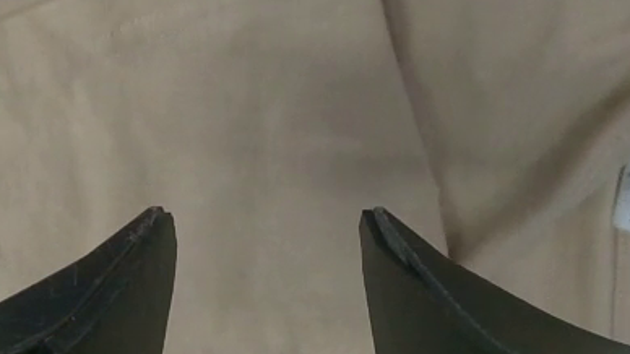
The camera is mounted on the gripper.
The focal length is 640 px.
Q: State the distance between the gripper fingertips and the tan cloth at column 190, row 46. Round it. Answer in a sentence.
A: The gap between the jaw tips and the tan cloth at column 190, row 46 is about 8 cm.
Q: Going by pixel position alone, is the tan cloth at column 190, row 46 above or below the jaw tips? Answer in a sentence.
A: In the image, the tan cloth at column 190, row 46 is above the jaw tips.
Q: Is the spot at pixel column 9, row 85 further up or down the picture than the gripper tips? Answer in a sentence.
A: In the picture, the spot at pixel column 9, row 85 appears further up.
